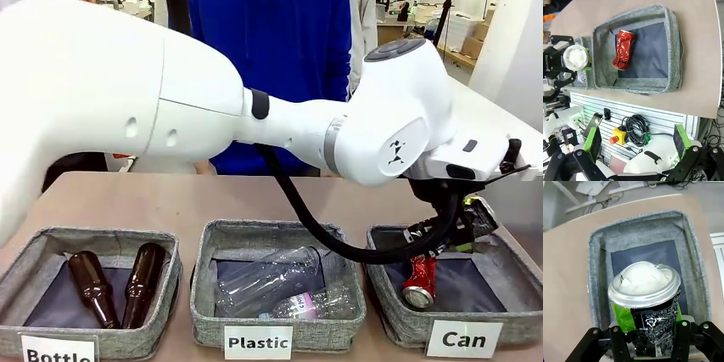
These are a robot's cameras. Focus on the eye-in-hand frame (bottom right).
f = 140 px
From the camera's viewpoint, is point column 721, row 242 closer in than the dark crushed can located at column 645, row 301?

Nope

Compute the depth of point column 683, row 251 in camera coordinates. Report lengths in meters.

Roughly 0.302 meters from the viewpoint.

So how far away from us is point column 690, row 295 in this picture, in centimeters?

Approximately 28.9 centimeters.

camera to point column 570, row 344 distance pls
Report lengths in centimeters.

33.8 centimeters from the camera.

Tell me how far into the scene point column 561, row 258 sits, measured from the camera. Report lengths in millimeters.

It's 389 millimeters away.

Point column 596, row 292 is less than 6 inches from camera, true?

Nope

